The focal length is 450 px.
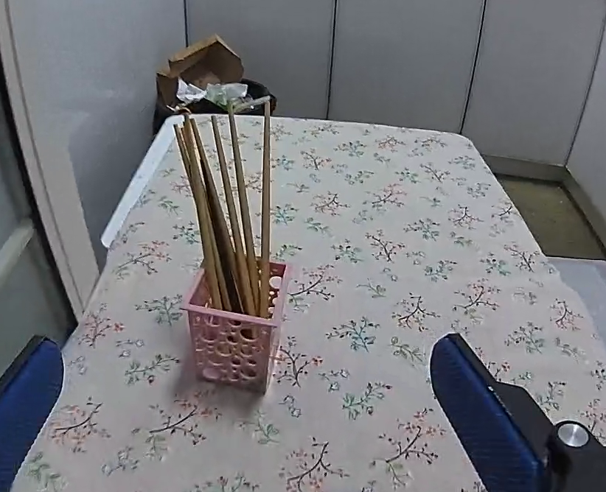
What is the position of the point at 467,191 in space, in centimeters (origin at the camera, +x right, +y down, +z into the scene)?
(26.7, -8.4, 69.6)

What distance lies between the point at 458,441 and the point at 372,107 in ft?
3.38

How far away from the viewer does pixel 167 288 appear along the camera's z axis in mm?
488

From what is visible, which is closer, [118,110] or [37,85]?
[37,85]

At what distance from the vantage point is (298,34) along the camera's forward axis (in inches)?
43.61

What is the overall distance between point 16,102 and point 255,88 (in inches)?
31.20

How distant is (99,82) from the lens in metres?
0.69

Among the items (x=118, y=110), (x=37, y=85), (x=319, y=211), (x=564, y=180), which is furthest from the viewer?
(x=564, y=180)

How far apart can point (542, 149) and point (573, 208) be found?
0.702ft

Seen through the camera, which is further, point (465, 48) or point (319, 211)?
point (465, 48)

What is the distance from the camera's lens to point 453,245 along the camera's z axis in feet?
1.95

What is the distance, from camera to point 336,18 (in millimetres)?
1076

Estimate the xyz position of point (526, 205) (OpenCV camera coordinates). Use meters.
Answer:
(0.678, -0.110, 1.257)

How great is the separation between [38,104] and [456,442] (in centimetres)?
47.6

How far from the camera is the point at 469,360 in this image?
0.331 ft

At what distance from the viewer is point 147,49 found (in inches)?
34.73

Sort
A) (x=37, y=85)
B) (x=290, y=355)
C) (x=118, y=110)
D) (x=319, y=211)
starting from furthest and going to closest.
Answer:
1. (x=118, y=110)
2. (x=319, y=211)
3. (x=290, y=355)
4. (x=37, y=85)

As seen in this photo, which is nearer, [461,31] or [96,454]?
[96,454]

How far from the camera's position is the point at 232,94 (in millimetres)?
916

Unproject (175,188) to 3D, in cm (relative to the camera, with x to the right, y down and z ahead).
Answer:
(-18.0, -8.1, 62.5)

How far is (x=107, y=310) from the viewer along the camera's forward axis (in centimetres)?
44.4

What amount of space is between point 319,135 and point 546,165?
0.93 metres

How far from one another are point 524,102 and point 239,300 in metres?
1.17
